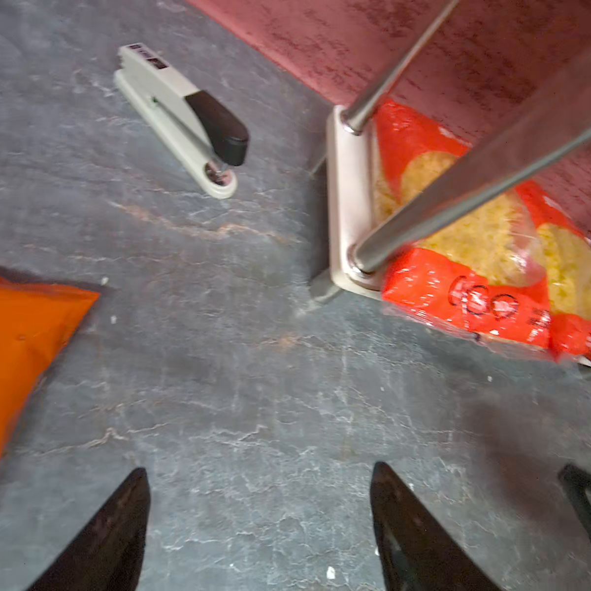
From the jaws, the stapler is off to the left as seen in the photo.
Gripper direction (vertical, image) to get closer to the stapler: up.
